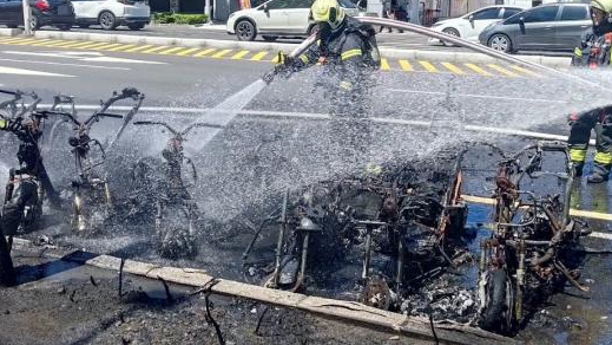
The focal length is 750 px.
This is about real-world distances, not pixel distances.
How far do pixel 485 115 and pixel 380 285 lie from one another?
628 cm

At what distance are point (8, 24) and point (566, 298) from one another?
2599 cm

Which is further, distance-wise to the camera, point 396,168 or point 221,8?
point 221,8

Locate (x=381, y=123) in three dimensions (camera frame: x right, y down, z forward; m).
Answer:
(0.86, -0.56, 8.48)

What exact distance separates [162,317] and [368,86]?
3.48 metres

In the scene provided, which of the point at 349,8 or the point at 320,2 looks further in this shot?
the point at 349,8

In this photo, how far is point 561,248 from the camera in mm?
5260

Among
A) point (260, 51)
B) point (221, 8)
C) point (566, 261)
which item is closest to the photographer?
point (566, 261)

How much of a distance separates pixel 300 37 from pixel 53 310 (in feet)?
65.0

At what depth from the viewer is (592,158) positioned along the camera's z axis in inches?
337

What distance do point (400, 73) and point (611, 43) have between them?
25.7 feet

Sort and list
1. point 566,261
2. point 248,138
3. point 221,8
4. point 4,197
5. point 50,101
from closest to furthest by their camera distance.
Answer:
1. point 566,261
2. point 4,197
3. point 248,138
4. point 50,101
5. point 221,8

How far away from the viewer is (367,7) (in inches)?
1265

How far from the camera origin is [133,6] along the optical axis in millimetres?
26818

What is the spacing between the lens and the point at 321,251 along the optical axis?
208 inches

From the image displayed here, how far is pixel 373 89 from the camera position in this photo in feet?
24.7

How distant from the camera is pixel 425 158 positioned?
22.7 ft

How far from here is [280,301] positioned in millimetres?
4534

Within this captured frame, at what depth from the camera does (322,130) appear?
24.9 feet

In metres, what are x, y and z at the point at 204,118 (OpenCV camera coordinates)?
(-1.16, -0.62, 8.76)

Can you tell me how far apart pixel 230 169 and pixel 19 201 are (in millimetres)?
1775

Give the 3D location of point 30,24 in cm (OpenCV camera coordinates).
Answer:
(-862, -465, 2407)
